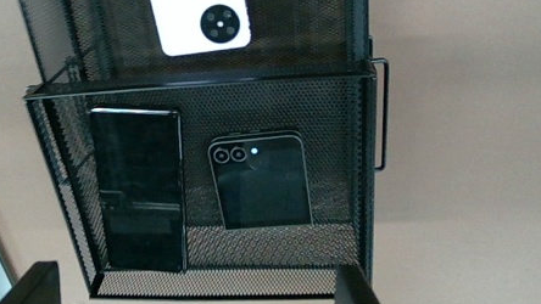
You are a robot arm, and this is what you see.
For the phone at (137, 142), the width is 7.0 cm.
